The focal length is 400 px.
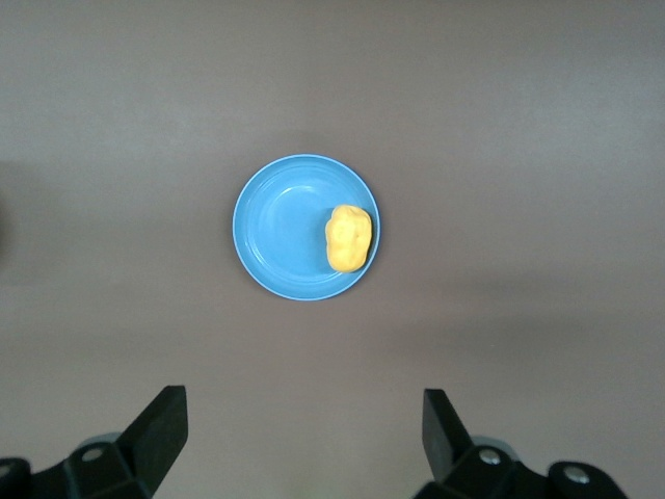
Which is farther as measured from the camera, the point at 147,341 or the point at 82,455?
the point at 147,341

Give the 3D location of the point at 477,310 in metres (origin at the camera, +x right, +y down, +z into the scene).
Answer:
(0.208, 0.086, 0.586)

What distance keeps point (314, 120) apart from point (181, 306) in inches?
12.86

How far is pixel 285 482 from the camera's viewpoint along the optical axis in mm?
632

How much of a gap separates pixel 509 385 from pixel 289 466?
1.189 ft

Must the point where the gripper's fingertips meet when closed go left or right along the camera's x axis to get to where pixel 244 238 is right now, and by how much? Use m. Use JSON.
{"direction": "left", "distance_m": 0.115}

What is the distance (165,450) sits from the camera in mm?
132

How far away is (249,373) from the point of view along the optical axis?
60.2cm

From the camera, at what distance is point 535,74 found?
534mm

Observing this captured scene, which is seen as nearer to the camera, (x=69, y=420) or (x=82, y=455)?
(x=82, y=455)

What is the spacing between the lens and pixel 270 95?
539mm

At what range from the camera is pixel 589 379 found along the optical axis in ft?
1.978

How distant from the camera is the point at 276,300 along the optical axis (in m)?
0.584

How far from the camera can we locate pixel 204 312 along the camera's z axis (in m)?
0.587

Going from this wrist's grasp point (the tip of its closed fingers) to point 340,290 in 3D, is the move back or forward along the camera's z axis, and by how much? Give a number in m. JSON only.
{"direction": "forward", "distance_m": 0.398}

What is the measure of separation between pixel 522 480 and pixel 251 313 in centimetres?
51.6

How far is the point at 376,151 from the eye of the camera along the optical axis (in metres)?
0.550

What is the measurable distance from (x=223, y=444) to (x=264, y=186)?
0.402m

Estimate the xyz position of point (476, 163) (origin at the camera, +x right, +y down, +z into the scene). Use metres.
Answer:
(0.195, -0.120, 0.553)

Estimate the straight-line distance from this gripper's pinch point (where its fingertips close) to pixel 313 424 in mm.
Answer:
497

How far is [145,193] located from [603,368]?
718 millimetres

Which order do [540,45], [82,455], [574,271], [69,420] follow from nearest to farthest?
1. [82,455]
2. [540,45]
3. [574,271]
4. [69,420]

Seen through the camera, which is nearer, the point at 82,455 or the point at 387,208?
the point at 82,455

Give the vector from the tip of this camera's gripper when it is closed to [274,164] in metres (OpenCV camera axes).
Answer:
(-0.070, -0.176, 0.377)

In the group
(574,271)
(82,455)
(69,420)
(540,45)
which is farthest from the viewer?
(69,420)

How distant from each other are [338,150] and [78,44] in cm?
37.1

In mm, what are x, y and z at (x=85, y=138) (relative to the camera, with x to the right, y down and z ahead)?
(-343, -155, 548)
